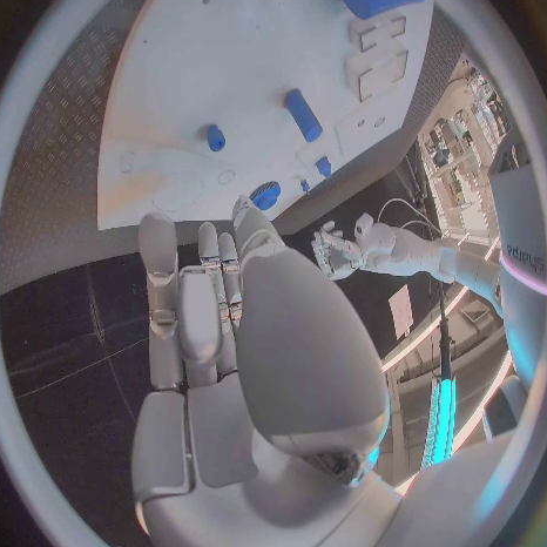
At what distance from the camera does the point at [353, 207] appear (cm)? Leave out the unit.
71.5

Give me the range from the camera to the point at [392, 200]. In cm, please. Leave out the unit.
62.0

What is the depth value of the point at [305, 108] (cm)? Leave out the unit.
10.0

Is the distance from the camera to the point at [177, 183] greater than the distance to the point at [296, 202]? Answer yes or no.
no

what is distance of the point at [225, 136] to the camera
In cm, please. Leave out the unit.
12.6

